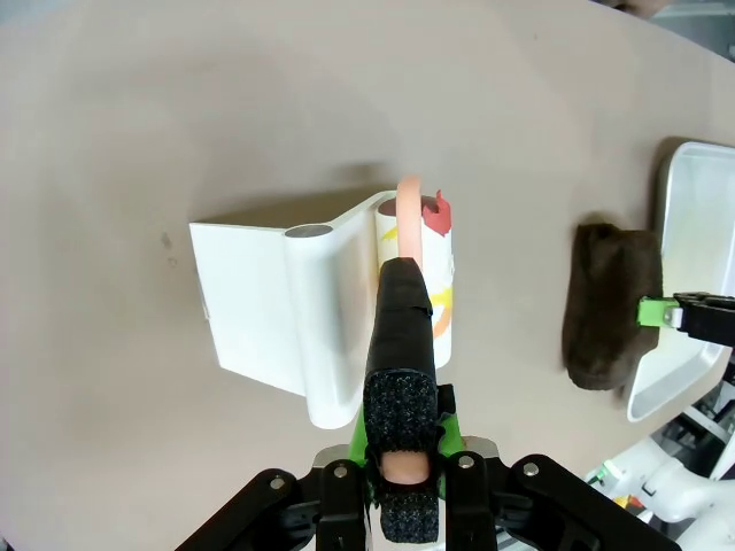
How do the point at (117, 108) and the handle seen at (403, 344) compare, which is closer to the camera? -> The handle seen at (403, 344)
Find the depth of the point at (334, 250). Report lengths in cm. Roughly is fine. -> 19 centimeters
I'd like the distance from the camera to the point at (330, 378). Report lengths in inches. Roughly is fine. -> 8 inches
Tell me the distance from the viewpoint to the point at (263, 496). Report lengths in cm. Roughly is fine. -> 10 centimeters
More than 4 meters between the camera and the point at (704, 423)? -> No
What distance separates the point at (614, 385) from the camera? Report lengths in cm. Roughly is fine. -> 35 centimeters
